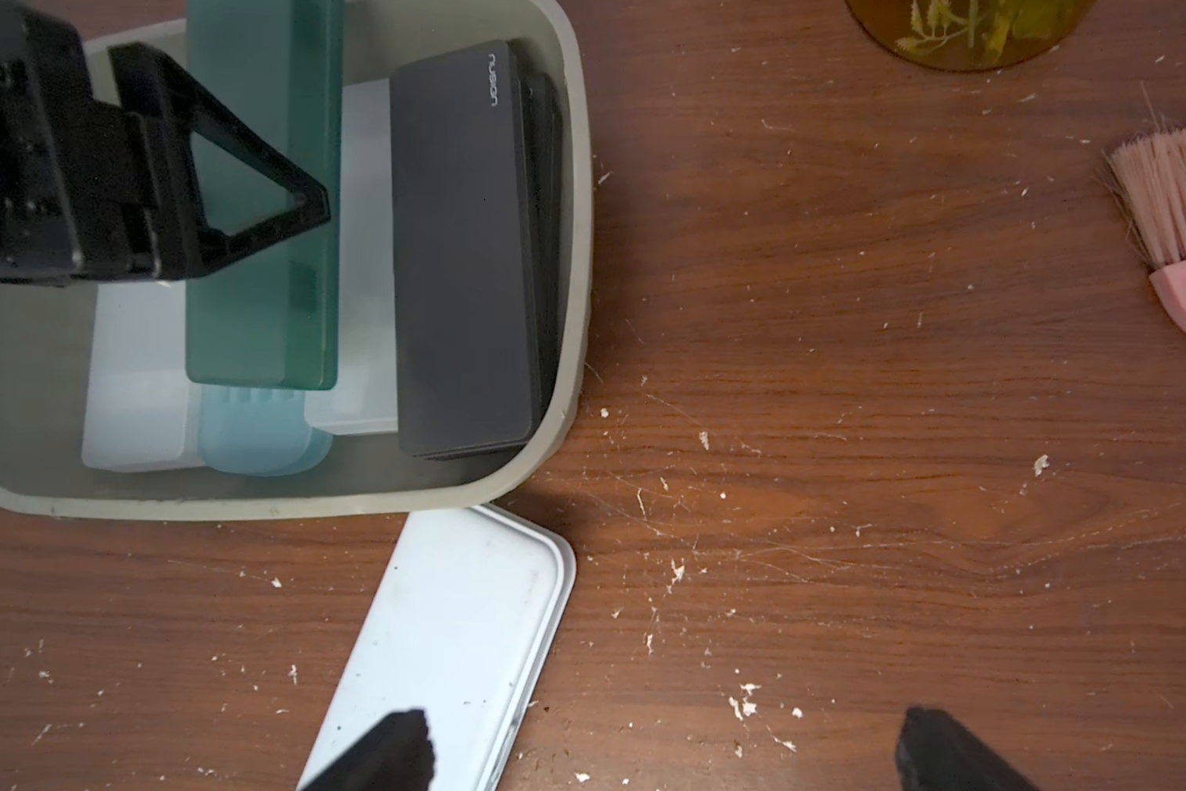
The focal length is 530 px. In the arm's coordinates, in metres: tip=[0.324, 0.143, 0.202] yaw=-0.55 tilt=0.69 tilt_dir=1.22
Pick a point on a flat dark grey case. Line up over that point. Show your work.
Flat dark grey case: pixel (466, 256)
Going straight down, the gripper lands at: (693, 629)
Error right in the image ≈ -0.109 m
Error up in the image ≈ 0.171 m
Image right, in the arm's axes = (cos(yaw), sin(yaw)) = (cos(-0.55), sin(-0.55)) = (0.853, -0.523)
Image up, in the arm's axes = (-sin(yaw), cos(yaw)) = (0.523, 0.853)
Move = error right * image right + error up * image up = -0.109 * (0.853, -0.523) + 0.171 * (0.523, 0.853) = (-0.004, 0.203) m
Target = tip + move = (0.324, 0.143) + (-0.004, 0.203) = (0.320, 0.346) m
Distance to move = sqrt((-0.004)^2 + 0.203^2) = 0.203 m
Already lined up (within 0.02 m)? 0.203 >= 0.02, so no
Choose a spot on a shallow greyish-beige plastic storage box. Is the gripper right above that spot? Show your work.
Shallow greyish-beige plastic storage box: pixel (233, 502)
Going straight down, the gripper lands at: (693, 629)
Error right in the image ≈ -0.210 m
Error up in the image ≈ 0.054 m
Image right, in the arm's axes = (cos(yaw), sin(yaw)) = (cos(-0.55), sin(-0.55)) = (0.853, -0.523)
Image up, in the arm's axes = (-sin(yaw), cos(yaw)) = (0.523, 0.853)
Move = error right * image right + error up * image up = -0.210 * (0.853, -0.523) + 0.054 * (0.523, 0.853) = (-0.151, 0.156) m
Target = tip + move = (0.324, 0.143) + (-0.151, 0.156) = (0.173, 0.299) m
Distance to move = sqrt((-0.151)^2 + 0.156^2) = 0.217 m
Lined up (within 0.02 m)? 0.217 >= 0.02, so no
